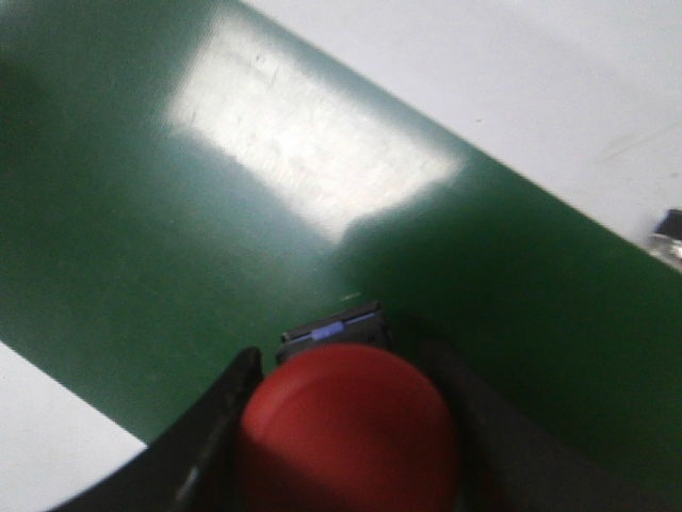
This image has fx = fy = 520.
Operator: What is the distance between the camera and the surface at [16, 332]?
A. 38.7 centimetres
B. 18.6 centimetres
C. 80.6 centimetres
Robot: B. 18.6 centimetres
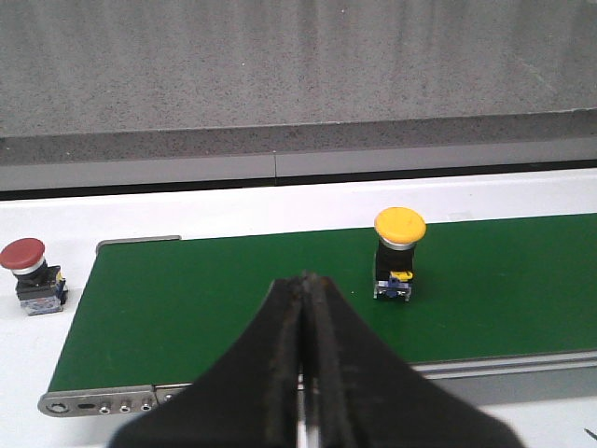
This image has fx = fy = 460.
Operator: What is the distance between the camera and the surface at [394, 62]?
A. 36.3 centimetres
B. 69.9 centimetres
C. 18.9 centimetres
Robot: B. 69.9 centimetres
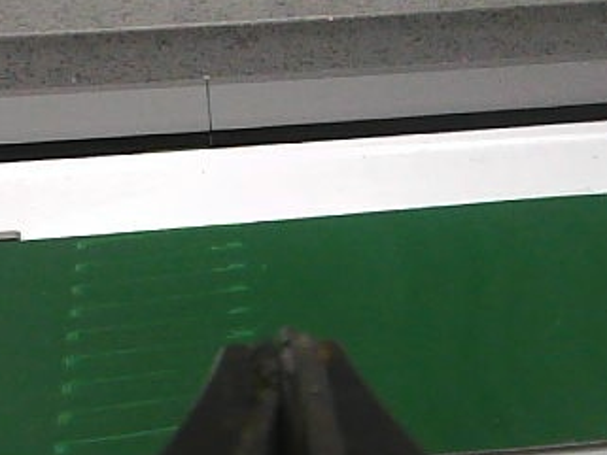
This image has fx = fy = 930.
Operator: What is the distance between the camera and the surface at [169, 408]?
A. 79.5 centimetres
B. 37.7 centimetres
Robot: B. 37.7 centimetres
